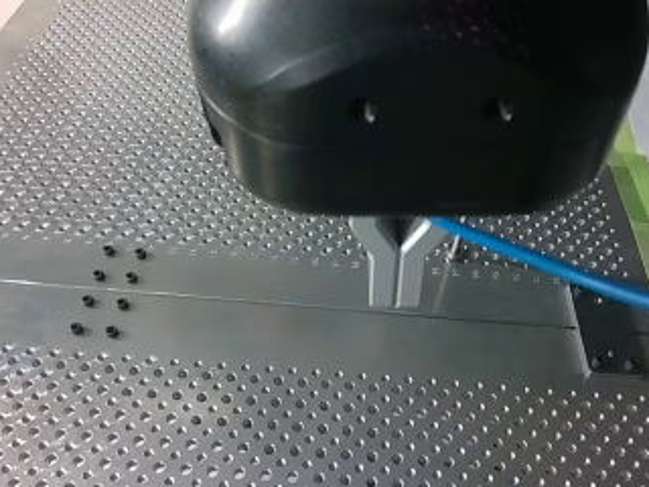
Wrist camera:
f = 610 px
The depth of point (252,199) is 26.1 in.
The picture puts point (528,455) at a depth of 18.9 in.
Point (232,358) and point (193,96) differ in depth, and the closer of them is point (232,358).
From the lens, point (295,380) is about 20.4 in away.
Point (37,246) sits 23.8 in from the camera.
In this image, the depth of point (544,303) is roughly 22.9 in.
